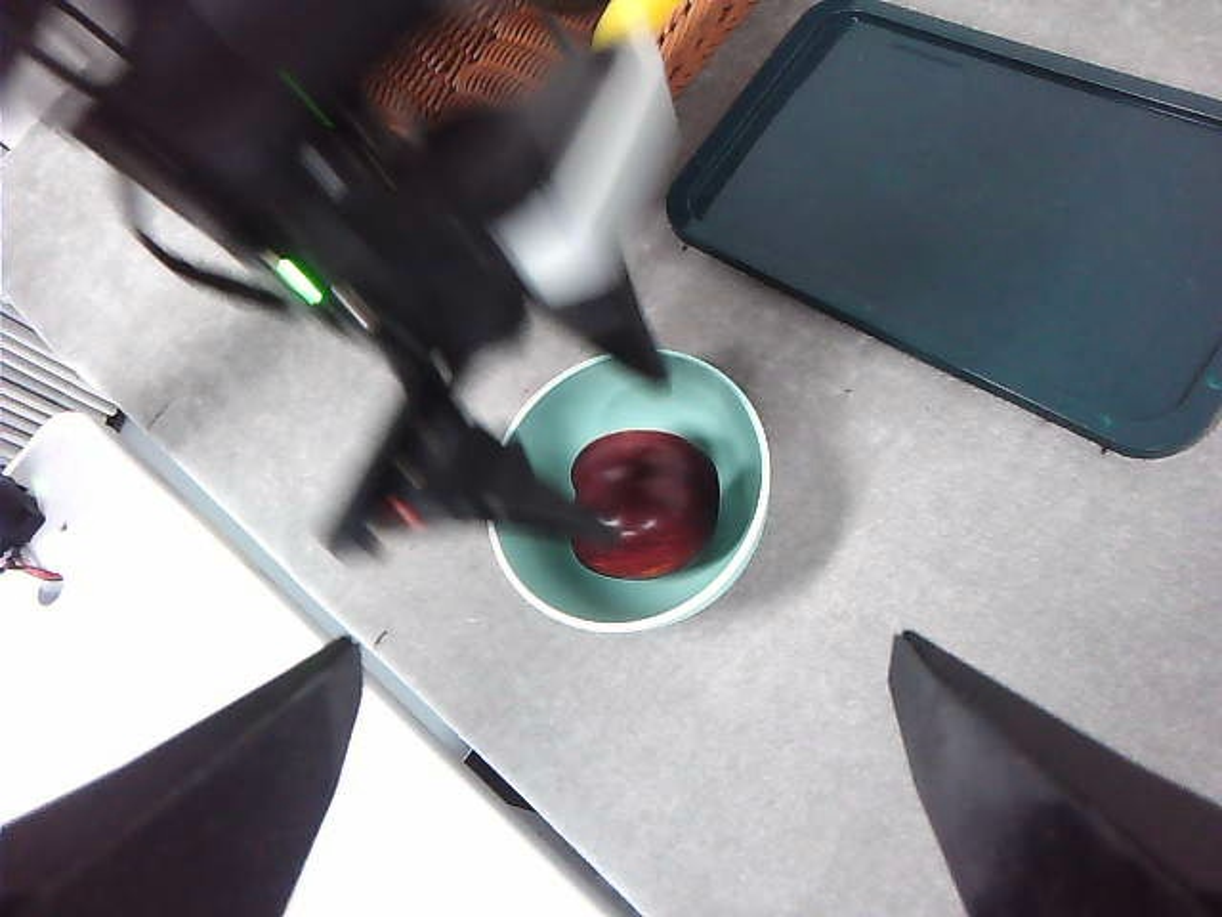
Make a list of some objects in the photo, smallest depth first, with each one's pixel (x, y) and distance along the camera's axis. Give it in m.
dark red apple: [657, 491]; 0.341 m
mint green bowl: [594, 398]; 0.378 m
dark green tray: [1039, 230]; 0.382 m

